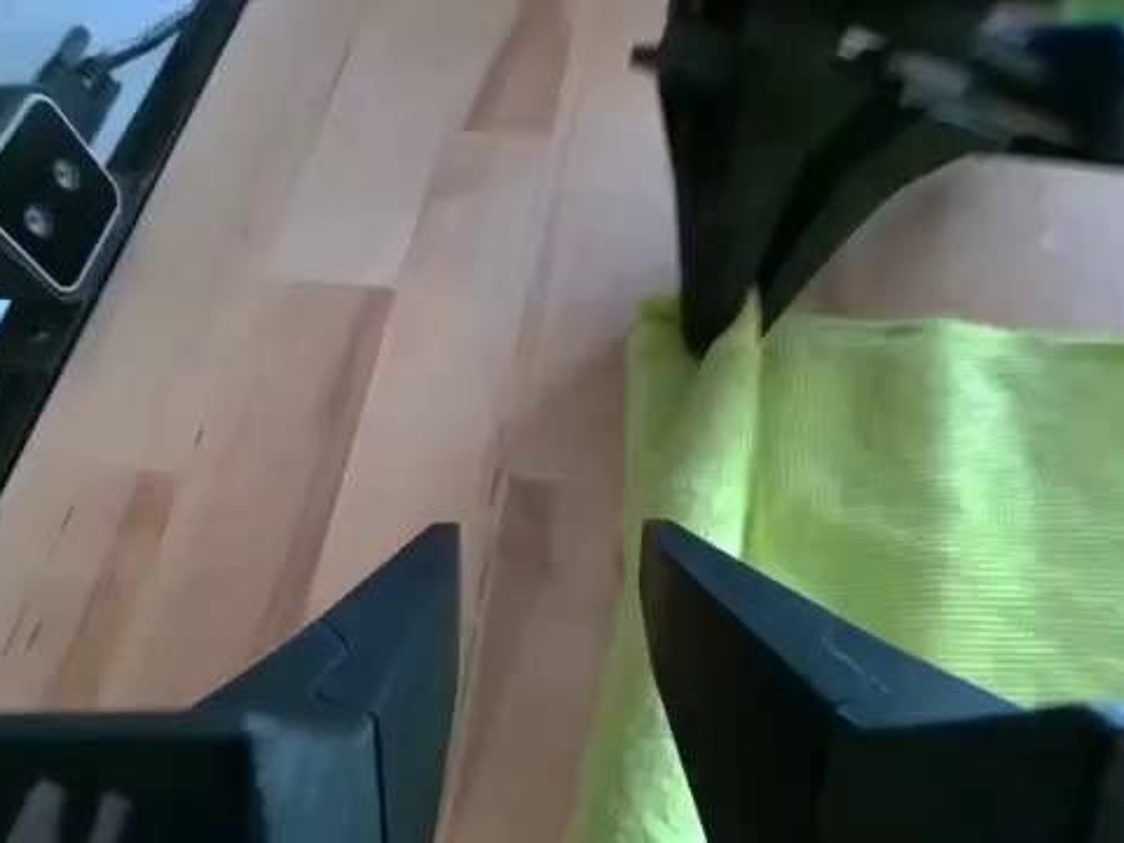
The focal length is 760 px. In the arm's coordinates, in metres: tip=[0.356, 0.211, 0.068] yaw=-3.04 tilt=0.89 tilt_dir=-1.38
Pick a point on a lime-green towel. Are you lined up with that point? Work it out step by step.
Lime-green towel: pixel (954, 471)
Spot straight below the gripper: (567, 668)
Error right in the picture ≈ 0.098 m
Error up in the picture ≈ 0.045 m
Picture right, in the arm's axes = (cos(yaw), sin(yaw)) = (cos(-3.04), sin(-3.04)) = (-0.995, -0.101)
Picture up, in the arm's axes = (-sin(yaw), cos(yaw)) = (0.101, -0.995)
Move = error right * picture right + error up * picture up = 0.098 * (-0.995, -0.101) + 0.045 * (0.101, -0.995) = (-0.093, -0.055) m
Goal = tip + move = (0.356, 0.211) + (-0.093, -0.055) = (0.263, 0.156) m
Length of the move = sqrt((-0.093)^2 + (-0.055)^2) = 0.108 m
Lined up (within 0.02 m)? 0.108 >= 0.02, so no
